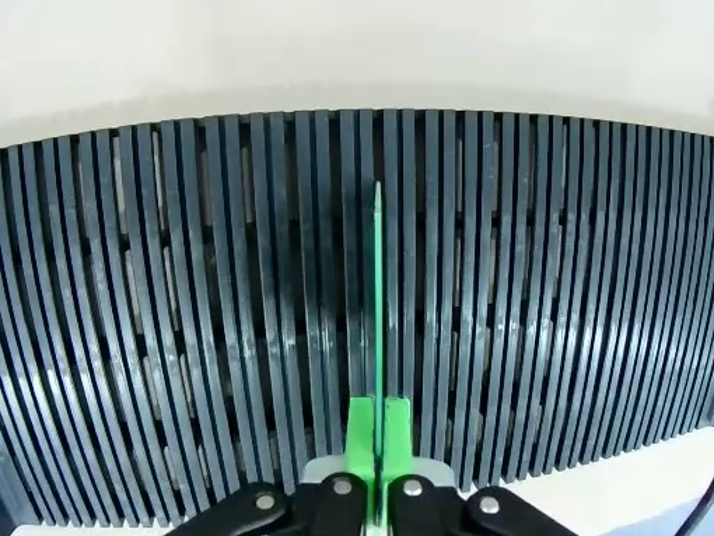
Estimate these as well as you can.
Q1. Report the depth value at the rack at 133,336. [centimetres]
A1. 18.3 cm

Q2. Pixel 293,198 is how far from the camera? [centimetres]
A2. 18.5 cm

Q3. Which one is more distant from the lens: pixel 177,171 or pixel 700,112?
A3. pixel 700,112

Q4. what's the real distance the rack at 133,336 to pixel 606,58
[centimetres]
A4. 24.6 cm

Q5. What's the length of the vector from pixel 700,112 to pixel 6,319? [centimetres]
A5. 35.5 cm

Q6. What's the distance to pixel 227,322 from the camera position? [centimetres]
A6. 18.7 cm

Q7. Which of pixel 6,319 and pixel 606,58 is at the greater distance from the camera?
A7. pixel 606,58

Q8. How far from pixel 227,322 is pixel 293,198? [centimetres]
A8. 5.4 cm

